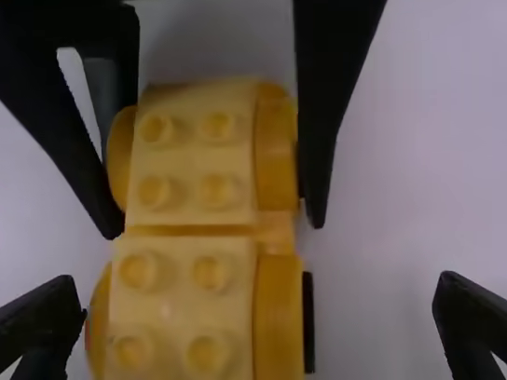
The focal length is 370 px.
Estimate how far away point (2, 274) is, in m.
0.126
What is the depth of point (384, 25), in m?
0.149
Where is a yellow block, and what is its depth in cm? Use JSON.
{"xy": [279, 307], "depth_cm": 8.1}
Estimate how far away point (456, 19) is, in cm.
14.8
